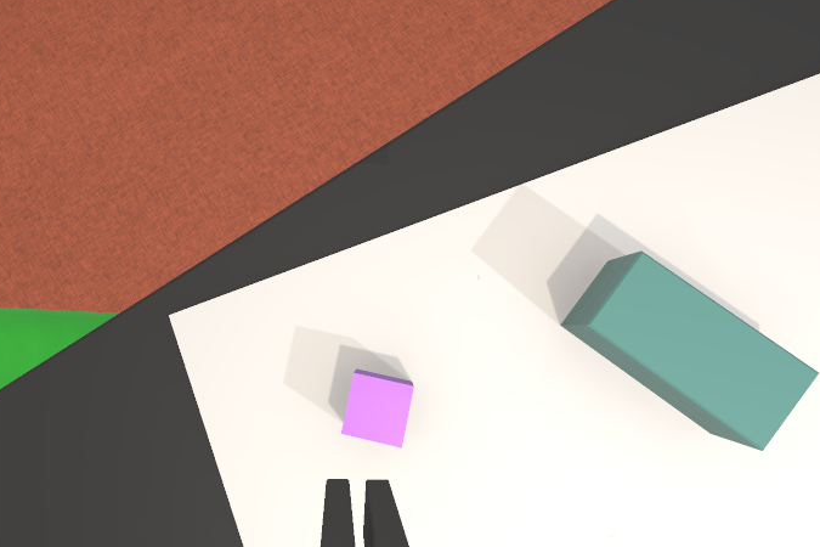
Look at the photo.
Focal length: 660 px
### does the cube at (378, 407) fall within 23 centimeters of gripper tips
Reply YES or NO.
YES.

### does the block at (689, 350) fall within 10 centimeters of gripper tips
Reply YES or NO.
NO.

### does point (58, 354) fall within 30 centimeters of gripper tips
Reply YES or NO.
YES.

### does point (346, 175) fall within 43 centimeters of gripper tips
Reply YES or NO.
YES.

### does point (148, 423) fall within 12 centimeters of gripper tips
Reply YES or NO.
NO.

